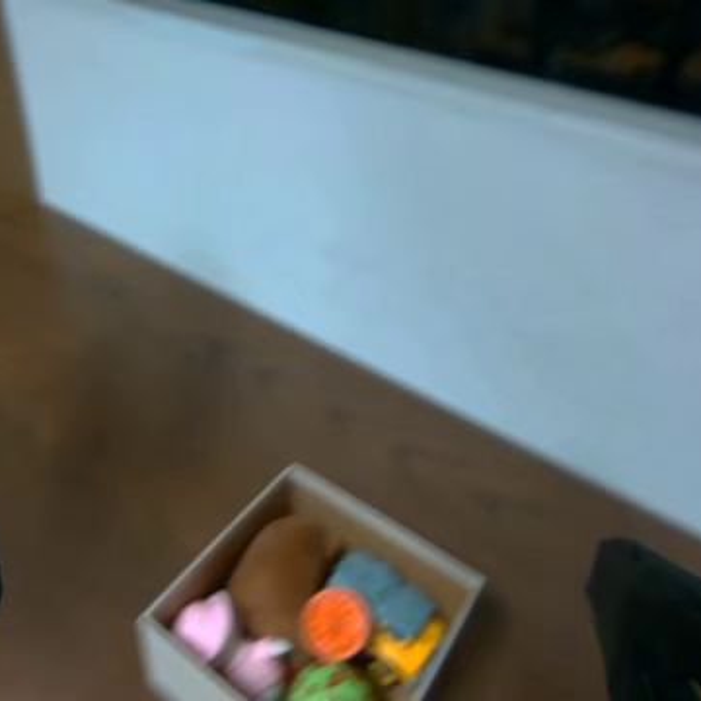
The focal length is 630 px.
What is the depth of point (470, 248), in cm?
66.1
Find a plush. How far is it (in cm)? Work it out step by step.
Pixel: (279, 575)
Edges: (251, 634), (305, 522)
Span in the image = sqrt((305 - 251)^2 + (634 - 522)^2) = 124 px
Real span ≈ 9.9 cm
Distance from the camera = focal length * real span / span in the image = 630 * 9.9 / 124 = 50.3 cm
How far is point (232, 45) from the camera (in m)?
0.723
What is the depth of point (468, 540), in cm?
63.8
